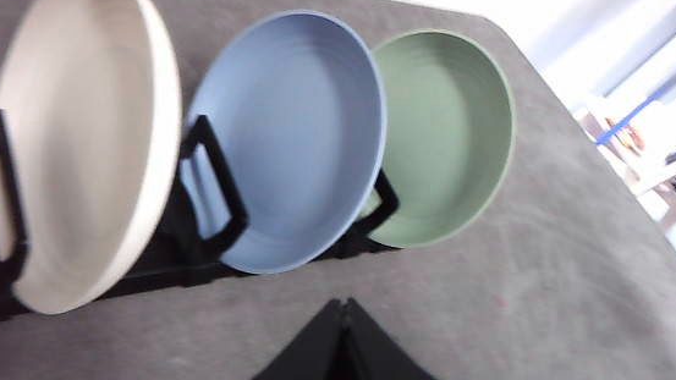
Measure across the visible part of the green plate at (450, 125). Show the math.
Physical span ≈ 18.3 cm
Opposite edges: (440, 238), (445, 32)
Span in the image = √((445 − 440)² + (238 − 32)²) = 206 px
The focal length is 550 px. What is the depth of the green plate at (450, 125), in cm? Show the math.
Distance from the camera = focal length × physical span / span in the image = 550 × 18.3 / 206 = 48.9 cm
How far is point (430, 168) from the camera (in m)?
0.51
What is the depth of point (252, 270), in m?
0.41
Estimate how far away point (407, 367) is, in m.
0.10
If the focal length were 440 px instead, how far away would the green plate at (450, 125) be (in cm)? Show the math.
Distance from the camera = focal length × physical span / span in the image = 440 × 18.3 / 206 = 39.1 cm
